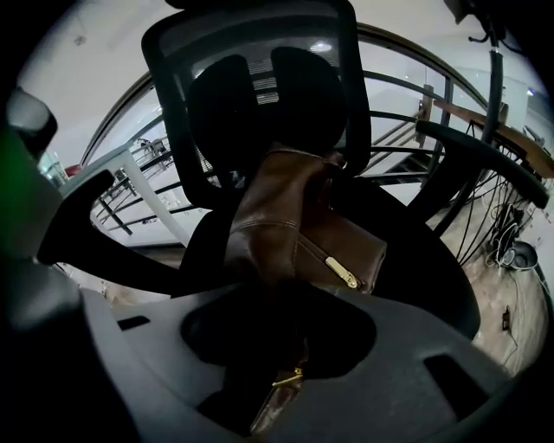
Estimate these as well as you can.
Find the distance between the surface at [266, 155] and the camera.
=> 20.0 cm.
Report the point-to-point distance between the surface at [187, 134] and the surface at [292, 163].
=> 21.2 cm.
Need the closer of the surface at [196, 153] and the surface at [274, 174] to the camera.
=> The surface at [274, 174].
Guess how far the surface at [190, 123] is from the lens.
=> 18.8 cm.
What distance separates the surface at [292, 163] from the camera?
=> 17.5 cm.
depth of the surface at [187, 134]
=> 19.6 cm.
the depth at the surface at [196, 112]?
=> 18.2 cm.
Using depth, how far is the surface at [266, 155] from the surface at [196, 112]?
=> 16.6 cm.
